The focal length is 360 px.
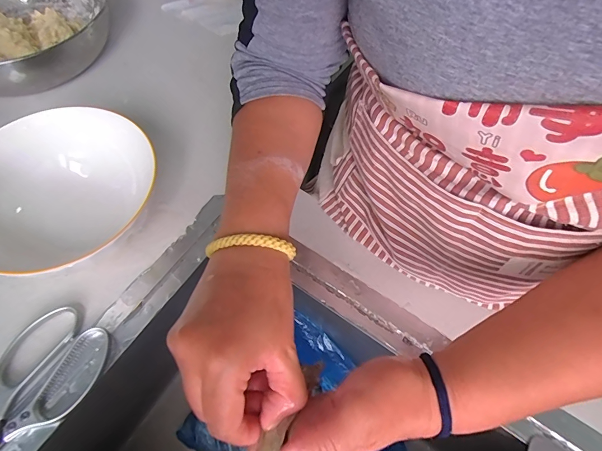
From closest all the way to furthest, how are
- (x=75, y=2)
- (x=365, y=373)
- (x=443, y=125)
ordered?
1. (x=443, y=125)
2. (x=365, y=373)
3. (x=75, y=2)

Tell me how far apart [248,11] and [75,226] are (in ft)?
0.958

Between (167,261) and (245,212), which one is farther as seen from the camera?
(167,261)

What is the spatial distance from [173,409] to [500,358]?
455 mm

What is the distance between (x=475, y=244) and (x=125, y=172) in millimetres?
363

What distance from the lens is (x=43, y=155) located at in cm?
37.7

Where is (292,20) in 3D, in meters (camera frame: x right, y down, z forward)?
(-0.007, -0.157, 0.260)

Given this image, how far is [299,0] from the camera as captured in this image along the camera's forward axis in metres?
0.245

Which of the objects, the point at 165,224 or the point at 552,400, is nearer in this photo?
the point at 552,400

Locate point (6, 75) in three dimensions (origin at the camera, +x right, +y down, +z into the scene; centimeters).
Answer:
(-40.7, -20.7, 44.2)

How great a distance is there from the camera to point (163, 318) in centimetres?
39.2

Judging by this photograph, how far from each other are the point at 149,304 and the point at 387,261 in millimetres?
267

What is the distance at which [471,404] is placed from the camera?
9.09 inches

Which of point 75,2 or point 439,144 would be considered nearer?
point 439,144

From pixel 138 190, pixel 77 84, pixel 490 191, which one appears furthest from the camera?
pixel 77 84

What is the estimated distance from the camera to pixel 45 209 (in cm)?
36.9

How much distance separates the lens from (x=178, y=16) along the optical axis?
626mm

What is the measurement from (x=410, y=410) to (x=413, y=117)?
0.177 metres

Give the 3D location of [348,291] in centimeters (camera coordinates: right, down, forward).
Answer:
(5.1, 7.2, 41.9)

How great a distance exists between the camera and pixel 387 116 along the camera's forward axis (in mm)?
296

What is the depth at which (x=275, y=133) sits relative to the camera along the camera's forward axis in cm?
29.1

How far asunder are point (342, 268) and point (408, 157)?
175mm

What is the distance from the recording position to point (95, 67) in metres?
0.533
